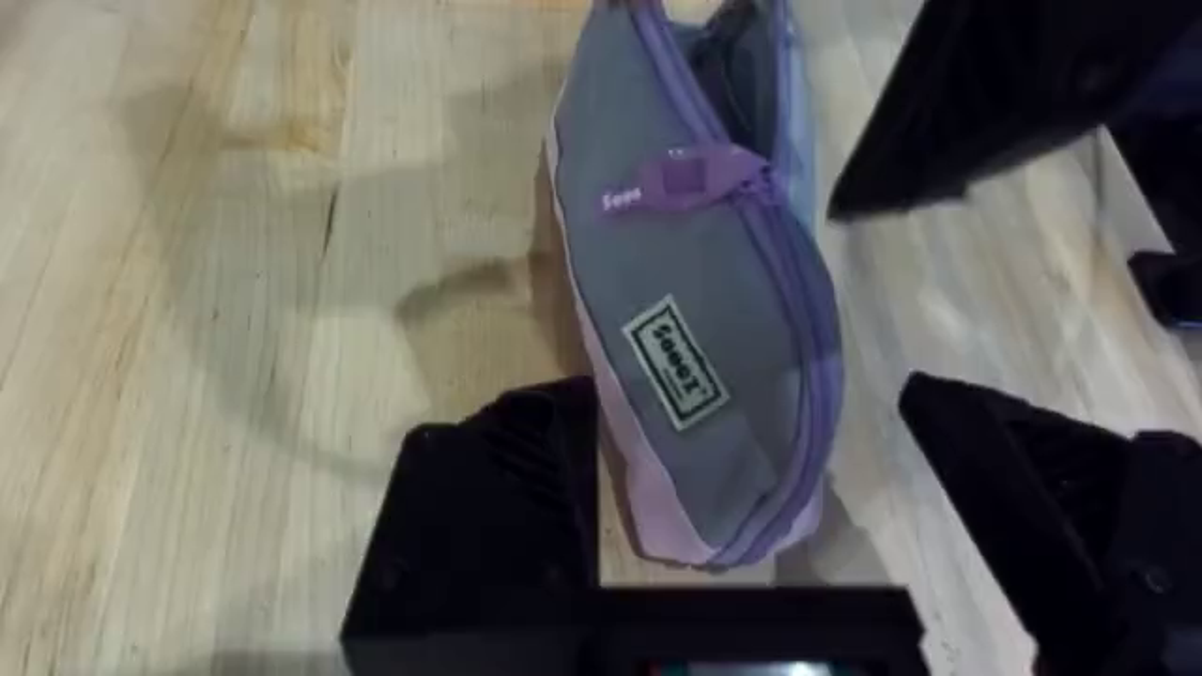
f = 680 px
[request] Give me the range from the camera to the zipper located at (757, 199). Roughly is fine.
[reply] 20 centimeters
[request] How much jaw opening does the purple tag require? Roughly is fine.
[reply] 2 centimeters
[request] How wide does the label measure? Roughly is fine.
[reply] 2 centimeters
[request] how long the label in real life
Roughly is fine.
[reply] 4 centimeters
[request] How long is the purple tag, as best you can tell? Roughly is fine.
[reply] 4 centimeters
